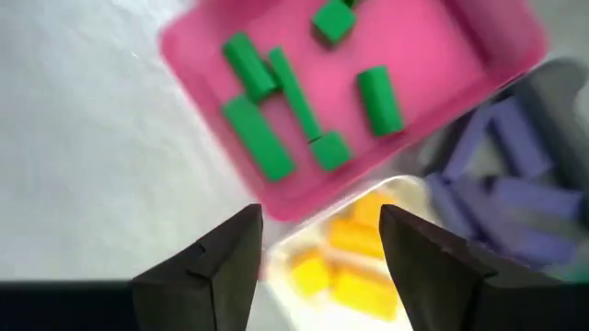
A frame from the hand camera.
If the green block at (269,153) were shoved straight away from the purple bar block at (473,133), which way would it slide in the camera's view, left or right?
left
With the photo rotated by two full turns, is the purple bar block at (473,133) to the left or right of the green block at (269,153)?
right
